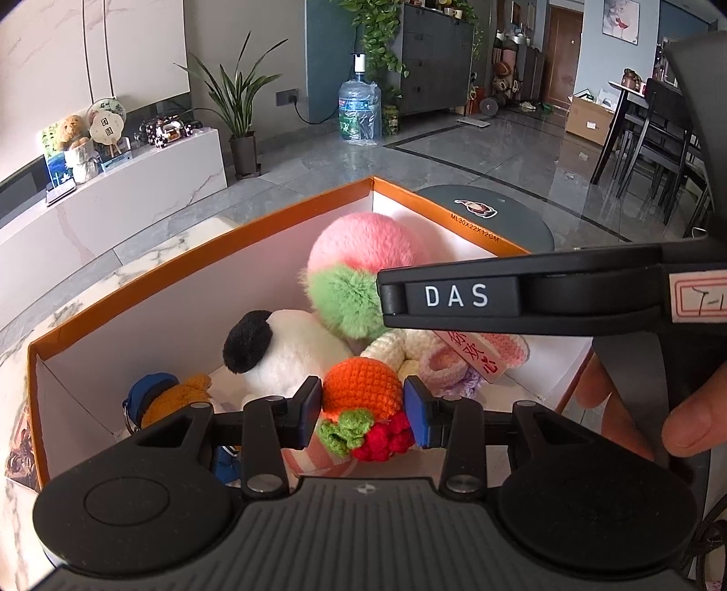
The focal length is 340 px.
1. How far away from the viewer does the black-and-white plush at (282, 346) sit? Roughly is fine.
About 7 in.
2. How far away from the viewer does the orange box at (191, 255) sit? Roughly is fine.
About 7 in.
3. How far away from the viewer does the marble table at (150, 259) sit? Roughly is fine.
About 15 in.
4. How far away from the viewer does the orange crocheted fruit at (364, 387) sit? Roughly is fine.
About 5 in.
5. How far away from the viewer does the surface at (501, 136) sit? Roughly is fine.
About 91 in.
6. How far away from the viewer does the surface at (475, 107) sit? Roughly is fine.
About 112 in.
